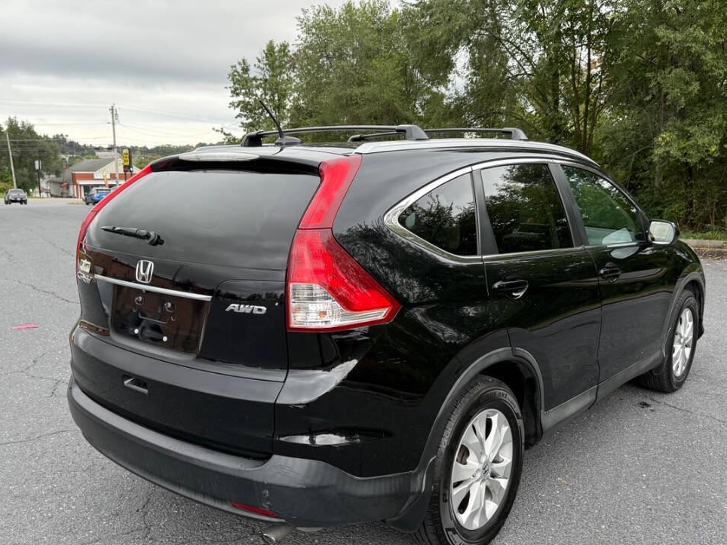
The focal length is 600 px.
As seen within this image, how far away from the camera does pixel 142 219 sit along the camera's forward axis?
8.41 ft

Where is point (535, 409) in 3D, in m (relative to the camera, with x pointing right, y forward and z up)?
(0.84, 2.88, -0.67)

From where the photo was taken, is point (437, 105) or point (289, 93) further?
point (289, 93)

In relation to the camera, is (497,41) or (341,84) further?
(341,84)

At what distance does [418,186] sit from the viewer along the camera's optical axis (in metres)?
2.39

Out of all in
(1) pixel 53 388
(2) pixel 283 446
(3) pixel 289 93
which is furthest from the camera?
(3) pixel 289 93

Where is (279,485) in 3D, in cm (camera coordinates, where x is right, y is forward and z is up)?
(-28, 200, -72)

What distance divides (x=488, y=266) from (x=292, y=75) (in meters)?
37.1

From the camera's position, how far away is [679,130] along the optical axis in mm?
13917

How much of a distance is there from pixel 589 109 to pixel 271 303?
20.8 meters

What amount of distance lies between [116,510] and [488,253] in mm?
2139

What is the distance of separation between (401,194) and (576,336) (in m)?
1.40

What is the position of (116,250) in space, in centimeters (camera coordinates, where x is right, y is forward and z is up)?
(-104, 253, 9)

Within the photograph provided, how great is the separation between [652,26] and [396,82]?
1499 cm

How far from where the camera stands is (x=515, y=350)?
104 inches

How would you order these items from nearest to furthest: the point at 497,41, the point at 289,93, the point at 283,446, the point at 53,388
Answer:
the point at 283,446
the point at 53,388
the point at 497,41
the point at 289,93

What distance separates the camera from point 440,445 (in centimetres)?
230

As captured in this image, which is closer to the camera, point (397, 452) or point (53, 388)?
point (397, 452)

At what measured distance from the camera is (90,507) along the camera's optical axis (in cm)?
287

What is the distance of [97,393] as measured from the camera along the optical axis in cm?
259

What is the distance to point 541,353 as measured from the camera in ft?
9.27

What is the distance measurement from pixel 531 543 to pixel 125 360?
1937 millimetres

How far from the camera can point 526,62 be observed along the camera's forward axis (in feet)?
66.4
